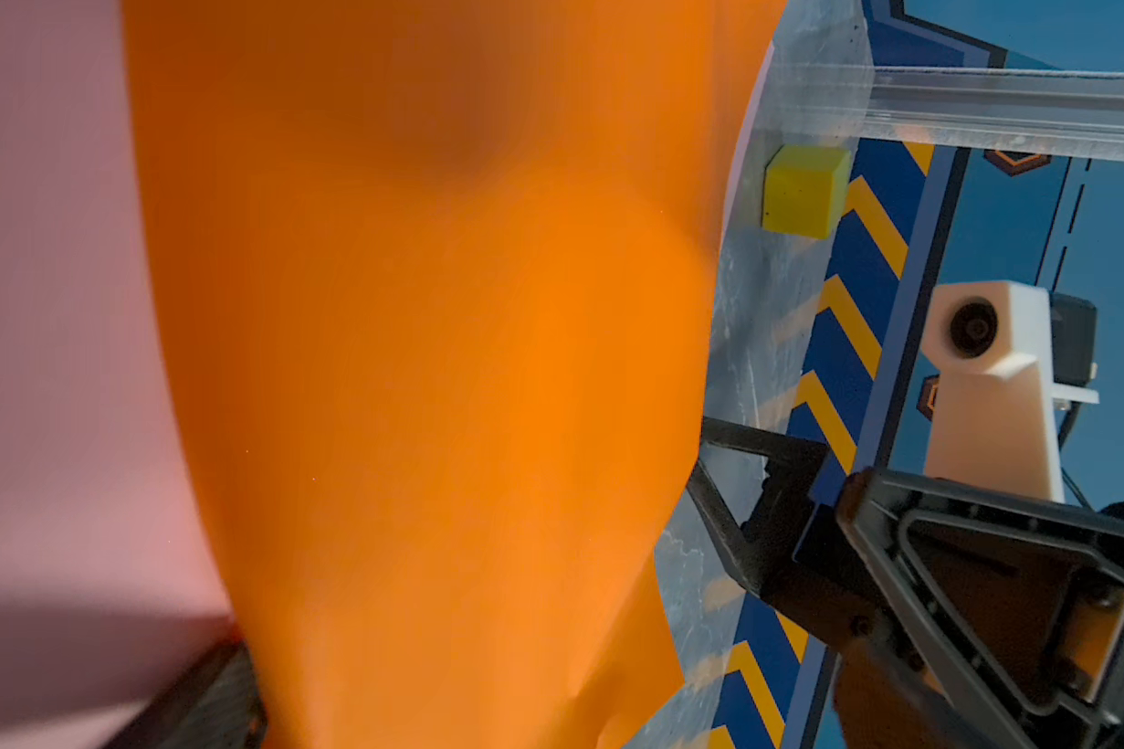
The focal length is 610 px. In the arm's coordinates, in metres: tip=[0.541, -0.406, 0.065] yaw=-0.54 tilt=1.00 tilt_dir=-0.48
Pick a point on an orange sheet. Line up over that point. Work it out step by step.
Orange sheet: at (455, 1)
Where the gripper would land: (365, 563)
Gap right in the image ≈ 0.021 m
Gap up in the image ≈ 0.090 m
Image right, in the arm's axes = (cos(yaw), sin(yaw)) = (cos(-0.54), sin(-0.54)) = (0.858, -0.514)
Image up, in the arm's axes = (-sin(yaw), cos(yaw)) = (0.514, 0.858)
Move = gap right × image right + gap up × image up = 0.021 × (0.858, -0.514) + 0.090 × (0.514, 0.858) = (0.064, 0.066) m
Target = tip + move = (0.541, -0.406) + (0.064, 0.066) = (0.605, -0.340) m
Length of the move = √(0.064² + 0.066²) = 0.092 m
Lined up before the move (within 0.02 m)? 0.092 ≥ 0.02, so no
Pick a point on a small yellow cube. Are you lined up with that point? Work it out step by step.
Small yellow cube: at (808, 172)
Where the gripper would land: (365, 563)
Gap right in the image ≈ 0.236 m
Gap up in the image ≈ 0.034 m
Image right, in the arm's axes = (cos(yaw), sin(yaw)) = (cos(-0.54), sin(-0.54)) = (0.858, -0.514)
Image up, in the arm's axes = (-sin(yaw), cos(yaw)) = (0.514, 0.858)
Move = gap right × image right + gap up × image up = 0.236 × (0.858, -0.514) + 0.034 × (0.514, 0.858) = (0.220, -0.092) m
Target = tip + move = (0.541, -0.406) + (0.220, -0.092) = (0.761, -0.498) m
Length of the move = √(0.220² + (-0.092)²) = 0.238 m
Lined up (within 0.02 m)? 0.238 ≥ 0.02, so no
